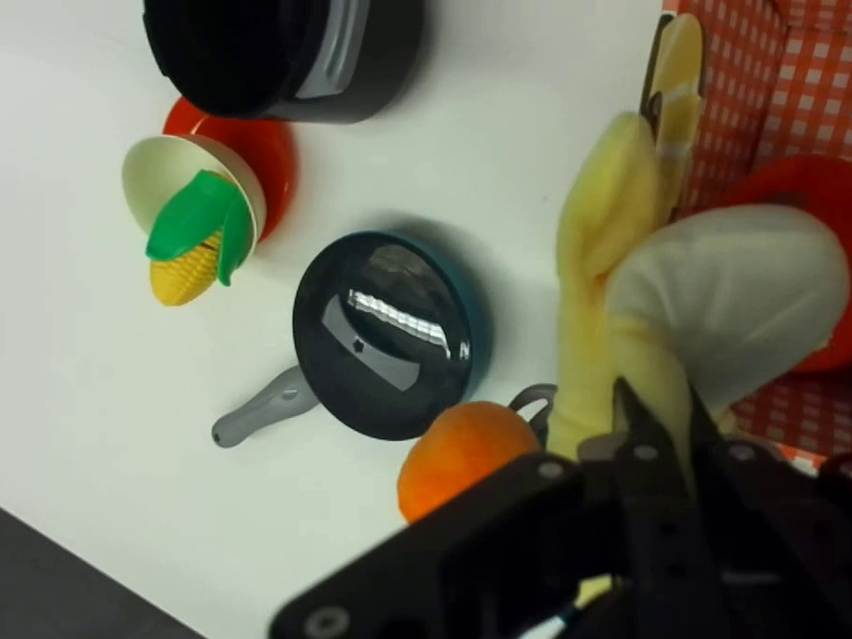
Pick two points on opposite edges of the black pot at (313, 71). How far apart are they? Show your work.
Real size ≈ 12.0 cm
Opposite edges: (156, 61), (414, 61)
Size in the image = 414 - 156 = 258 px
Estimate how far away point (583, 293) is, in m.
0.17
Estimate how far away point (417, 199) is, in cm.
37.6
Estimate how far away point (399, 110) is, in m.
0.37
